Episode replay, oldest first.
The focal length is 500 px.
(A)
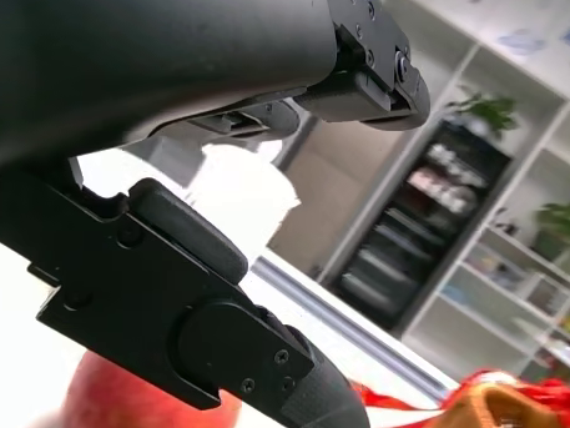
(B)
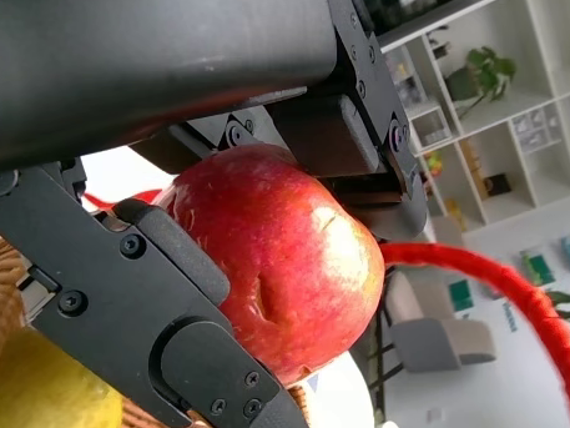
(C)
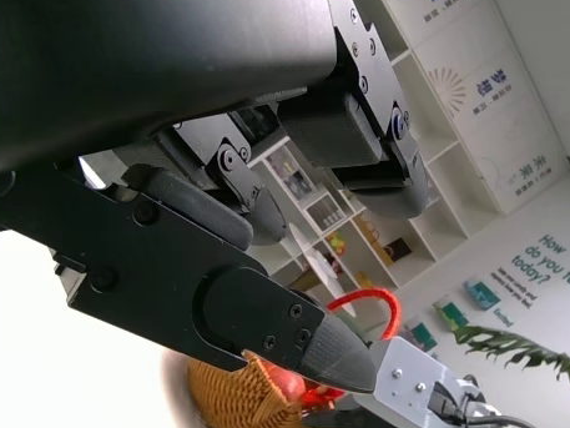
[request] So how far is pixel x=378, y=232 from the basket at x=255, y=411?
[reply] 3.85 meters.
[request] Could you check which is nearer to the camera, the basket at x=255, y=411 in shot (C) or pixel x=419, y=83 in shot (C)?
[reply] The basket at x=255, y=411 in shot (C).
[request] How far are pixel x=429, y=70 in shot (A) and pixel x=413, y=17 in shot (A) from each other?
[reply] 0.41 meters.
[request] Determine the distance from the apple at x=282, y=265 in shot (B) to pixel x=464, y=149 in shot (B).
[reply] 3.88 meters.
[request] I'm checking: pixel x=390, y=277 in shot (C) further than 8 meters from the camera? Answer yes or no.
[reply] No.
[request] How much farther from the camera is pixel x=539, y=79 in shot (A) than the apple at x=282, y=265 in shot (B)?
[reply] 3.05 meters.
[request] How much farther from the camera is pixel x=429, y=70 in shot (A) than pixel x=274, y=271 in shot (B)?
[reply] 3.55 meters.
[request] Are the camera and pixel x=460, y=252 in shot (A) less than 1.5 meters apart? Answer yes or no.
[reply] No.
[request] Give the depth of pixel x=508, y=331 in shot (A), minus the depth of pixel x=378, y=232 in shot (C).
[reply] -0.57 meters.
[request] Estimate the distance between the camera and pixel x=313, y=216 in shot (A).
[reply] 3.92 meters.
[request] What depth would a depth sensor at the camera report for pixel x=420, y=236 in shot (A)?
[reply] 3.82 meters.
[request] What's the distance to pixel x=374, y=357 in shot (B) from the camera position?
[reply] 3.15 meters.
